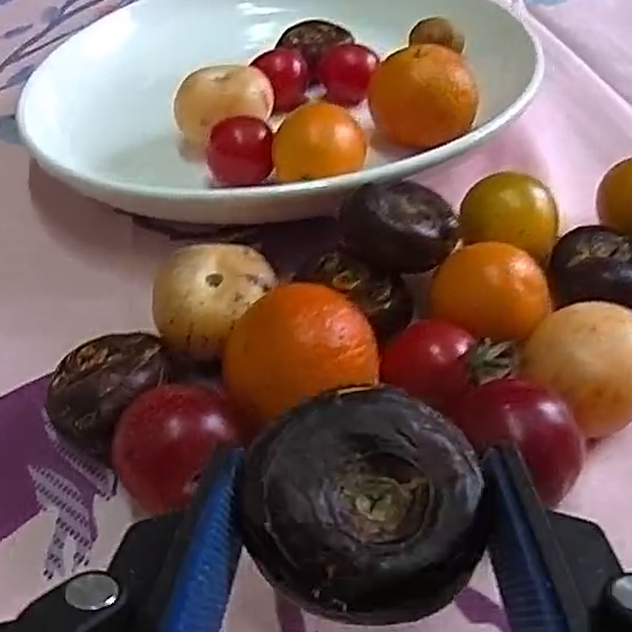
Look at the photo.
Q: In a nearest-first ordering of the dark purple fruit at <362, 486> and the big orange at <300, 344> by distance from the camera, would placing the big orange at <300, 344> first be wrong or correct?
A: Wrong.
Q: With equal real widths, which would appear narrower in the image: the dark purple fruit at <362, 486> or the big orange at <300, 344>?
A: The big orange.
Q: If you scatter-plot the objects' pixel coordinates on matplotlib's default y-up axes without inverting them, which of the big orange at <300, 344> or the dark purple fruit at <362, 486> is plotted lower?
A: The big orange.
